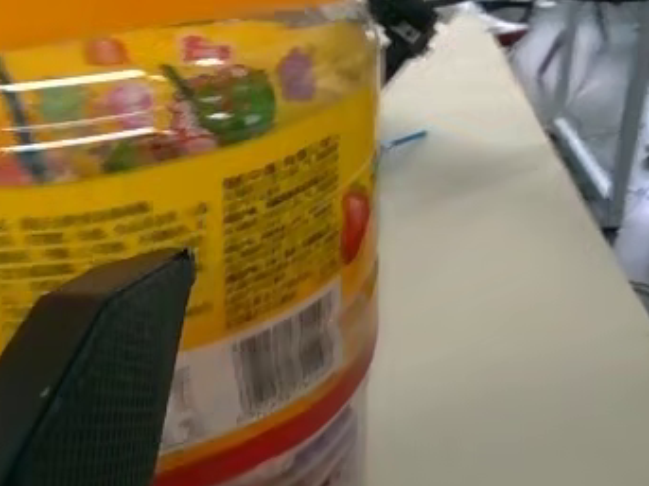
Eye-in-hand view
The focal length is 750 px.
Operator: camera-to-surface at 576,250 minus camera-to-surface at 299,426 in millimetres? No need to be exact.
Robot: 245 mm
Operator: i need the depth for the surface at 305,101
(Unit: millimetres) No need to be exact.
Robot: 120 mm
Operator: Judging from the image, how far is the surface at 269,369 from the surface at 576,250 in millimetres? No need to be exact.
Robot: 301 mm
Operator: Range to the surface at 78,305 in millimetres? No need to be exact.
Robot: 76 mm
Operator: Using depth, how far is the surface at 78,305 from the surface at 343,246 in millimetres? No need to be exact.
Robot: 72 mm
